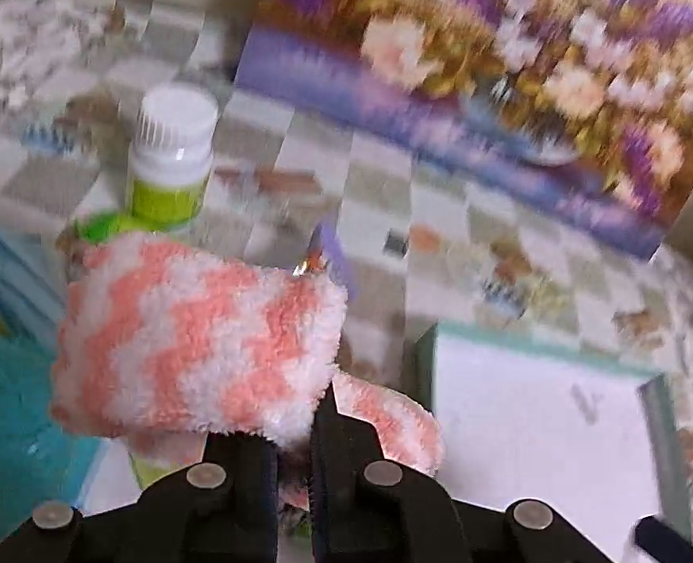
What's the distance to the fuzzy pink sock at (x=199, y=345) from the camera position in cm? Round it. Just the number. 9
What's the distance to the spot at pixel (x=115, y=465) from the camera position in cm? Round it. Just the number. 24
What's the distance to the spot at pixel (x=367, y=241) from the camera position in cm? Round it. Just the number. 41
